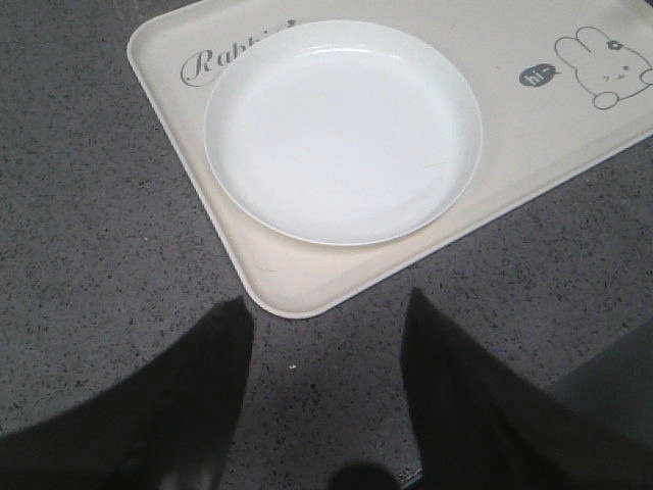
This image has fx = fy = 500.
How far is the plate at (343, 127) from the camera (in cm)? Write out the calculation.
True size ≈ 18.4 cm
Edge pixels: (204, 133), (482, 133)
Size in the image = 482 - 204 = 278 px
Depth = focal length * true size / size in the image = 500 * 18.4 / 278 = 33.1 cm
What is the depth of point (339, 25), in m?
0.378
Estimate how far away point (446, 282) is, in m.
0.304
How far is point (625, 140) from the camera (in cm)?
35.1
